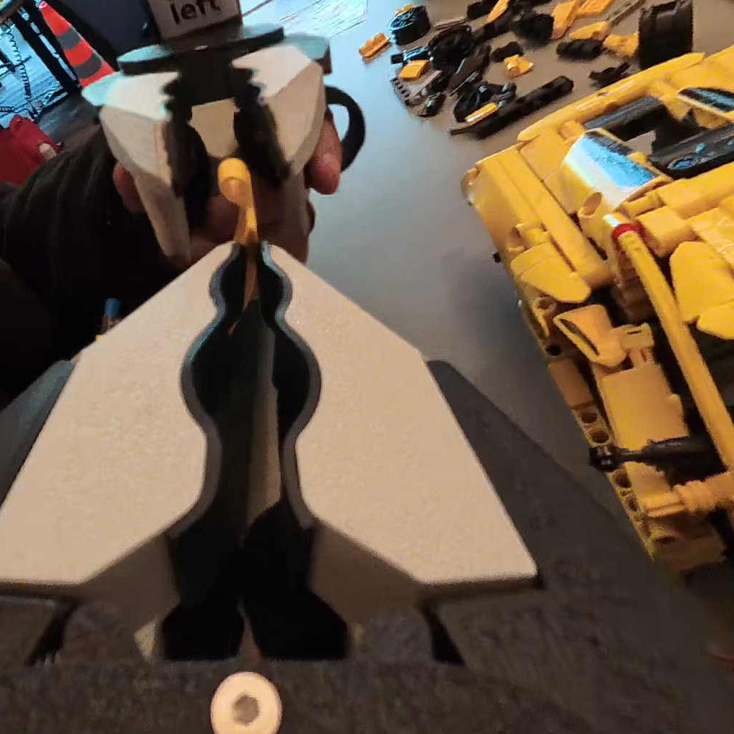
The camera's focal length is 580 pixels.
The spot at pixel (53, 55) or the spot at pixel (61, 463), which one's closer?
spot at pixel (61, 463)
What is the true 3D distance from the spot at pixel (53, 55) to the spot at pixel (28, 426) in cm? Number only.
460.8
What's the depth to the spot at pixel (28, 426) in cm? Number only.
7.7
